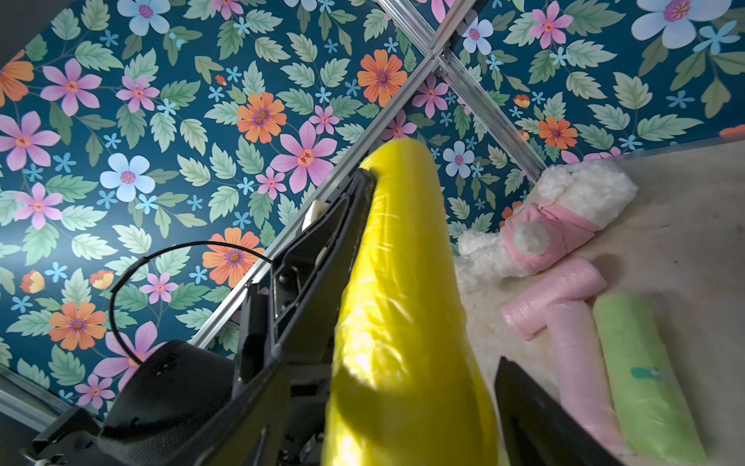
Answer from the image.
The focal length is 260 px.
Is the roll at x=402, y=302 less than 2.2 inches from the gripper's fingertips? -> yes
